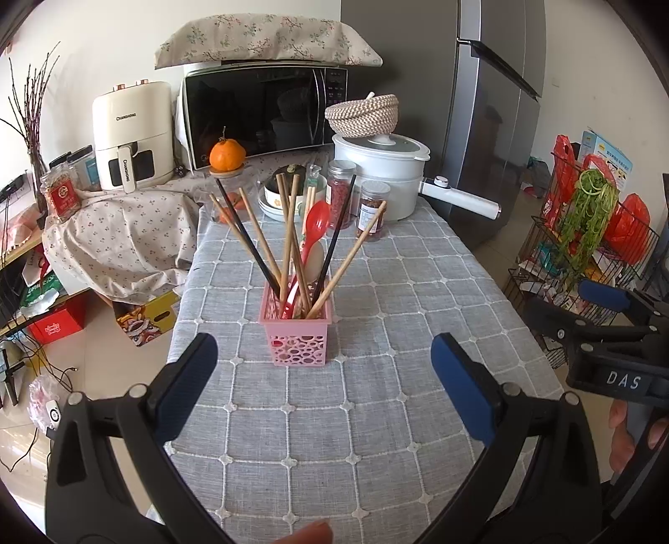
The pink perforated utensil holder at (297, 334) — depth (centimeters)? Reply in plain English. I'd estimate 27.6 cm.
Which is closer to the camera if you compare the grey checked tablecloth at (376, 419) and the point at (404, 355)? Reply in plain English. The closer one is the grey checked tablecloth at (376, 419).
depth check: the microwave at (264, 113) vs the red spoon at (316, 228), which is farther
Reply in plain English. My answer is the microwave.
